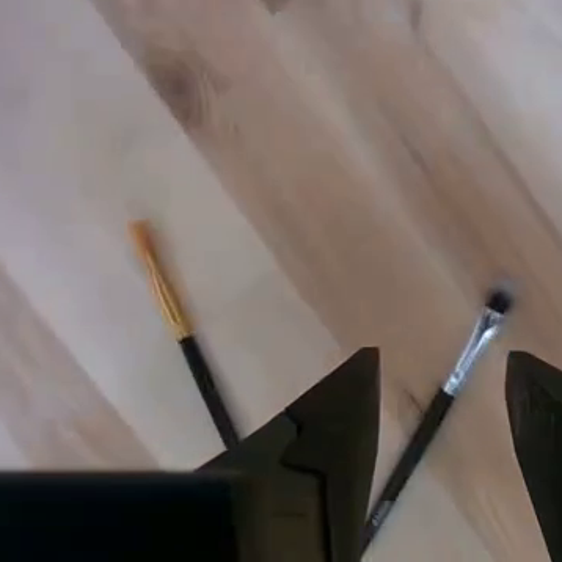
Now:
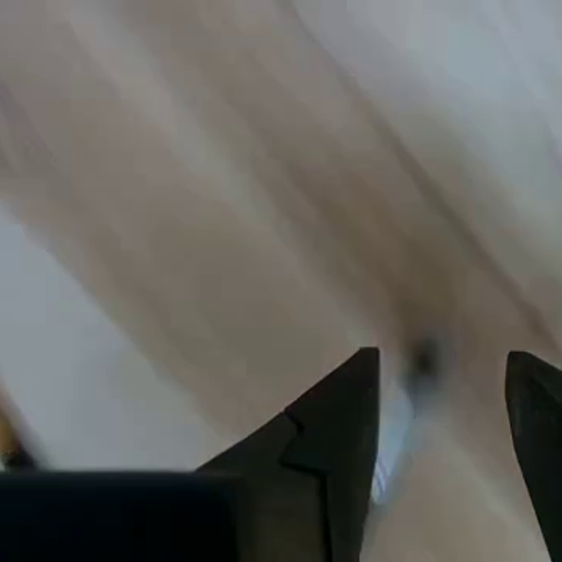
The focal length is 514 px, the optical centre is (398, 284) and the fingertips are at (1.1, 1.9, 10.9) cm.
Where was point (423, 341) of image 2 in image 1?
[494, 289]
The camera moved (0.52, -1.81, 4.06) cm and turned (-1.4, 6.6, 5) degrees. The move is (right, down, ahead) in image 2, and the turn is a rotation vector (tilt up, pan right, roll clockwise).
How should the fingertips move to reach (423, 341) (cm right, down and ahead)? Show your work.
In image 1: (494, 289)
Lens distortion: small
Without the rotation = (494, 289) rotated by (1.4, -6.6, -5) degrees = (433, 271)
Shift in y = 271 - 341 = -70 px
Pixels from centre = 271 - 284 = -13 px
Depth = (focal length × move down - pixels from centre × move ahead) / shift = (514 × (-1.81) - (-13) × 4.06) / (-70) = (-930.34 - (-52.78)) / (-70) = -877.56 / (-70) = 12.5 cm
Right of the camera = (x - centre x) × depth / focal length = (423 - 398) × 12.5 / 514 = 0.6 cm
Down from the camera = (y - centre y) × depth / focal length = (341 - 284) × 12.5 / 514 = 1.4 cm
Offset = (right, down, depth) - fingertips = (0.6, 1.4, 12.5) - (1.1, 1.9, 10.9) = (-0.5, -0.5, 1.6) cm
Between the fingers? no
